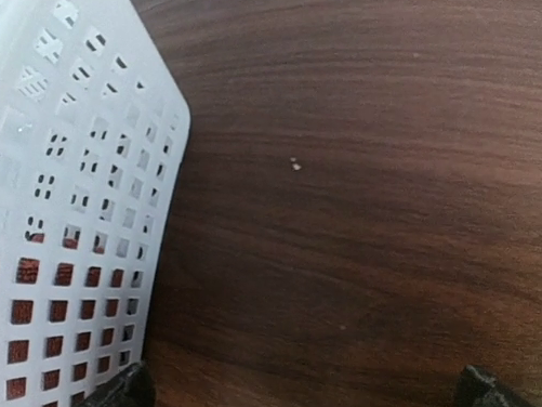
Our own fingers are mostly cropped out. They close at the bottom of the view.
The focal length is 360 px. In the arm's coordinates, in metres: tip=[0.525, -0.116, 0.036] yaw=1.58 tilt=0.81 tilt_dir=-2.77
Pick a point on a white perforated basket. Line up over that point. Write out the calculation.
White perforated basket: pixel (68, 118)
Where the gripper would land: (326, 379)
Error right in the picture ~ -0.053 m
Error up in the picture ~ 0.071 m
Picture right, in the arm's axes = (cos(yaw), sin(yaw)) = (cos(1.58), sin(1.58)) = (-0.009, 1.000)
Picture up, in the arm's axes = (-sin(yaw), cos(yaw)) = (-1.000, -0.009)
Move = error right * picture right + error up * picture up = -0.053 * (-0.009, 1.000) + 0.071 * (-1.000, -0.009) = (-0.071, -0.054) m
Target = tip + move = (0.525, -0.116) + (-0.071, -0.054) = (0.454, -0.170) m
Distance to move = sqrt((-0.071)**2 + (-0.054)**2) = 0.089 m
Already lined up (within 0.02 m)? 0.089 >= 0.02, so no
